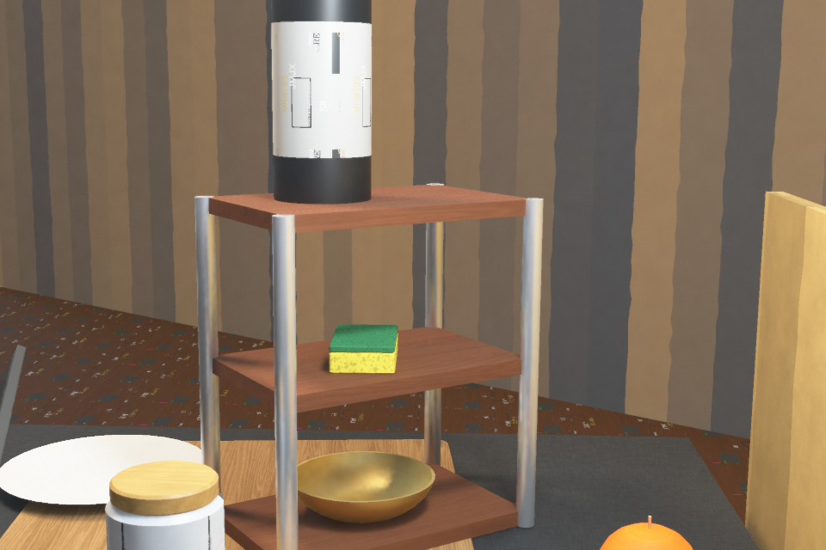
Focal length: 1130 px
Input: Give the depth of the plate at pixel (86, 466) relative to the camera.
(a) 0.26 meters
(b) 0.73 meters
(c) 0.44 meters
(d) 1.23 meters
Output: d
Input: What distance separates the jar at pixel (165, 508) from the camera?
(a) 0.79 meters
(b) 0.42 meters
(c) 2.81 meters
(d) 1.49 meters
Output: a
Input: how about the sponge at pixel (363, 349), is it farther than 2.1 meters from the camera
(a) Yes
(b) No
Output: b
